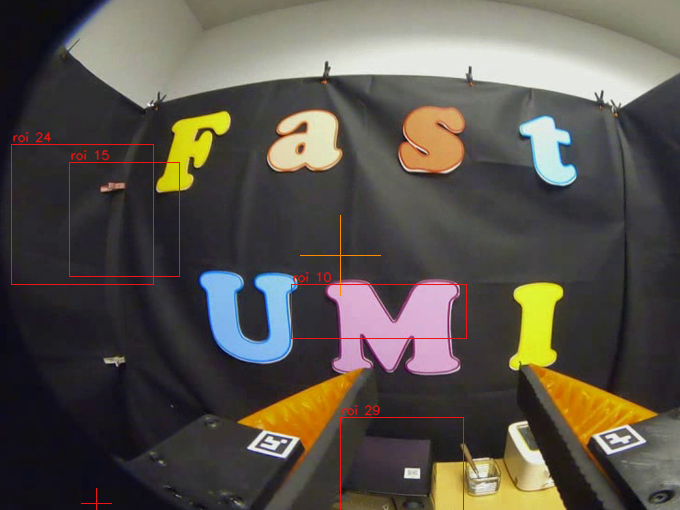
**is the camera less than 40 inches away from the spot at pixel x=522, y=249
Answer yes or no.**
yes

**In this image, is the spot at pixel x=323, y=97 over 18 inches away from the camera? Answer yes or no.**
yes

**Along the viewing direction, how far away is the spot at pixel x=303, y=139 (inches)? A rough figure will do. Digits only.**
33

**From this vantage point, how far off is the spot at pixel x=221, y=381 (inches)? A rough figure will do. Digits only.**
34

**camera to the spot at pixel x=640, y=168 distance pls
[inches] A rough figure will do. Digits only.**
21

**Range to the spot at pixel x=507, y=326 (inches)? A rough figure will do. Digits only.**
26

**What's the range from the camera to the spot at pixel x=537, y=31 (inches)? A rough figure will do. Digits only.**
30

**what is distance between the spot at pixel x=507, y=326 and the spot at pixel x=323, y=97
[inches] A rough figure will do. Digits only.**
37

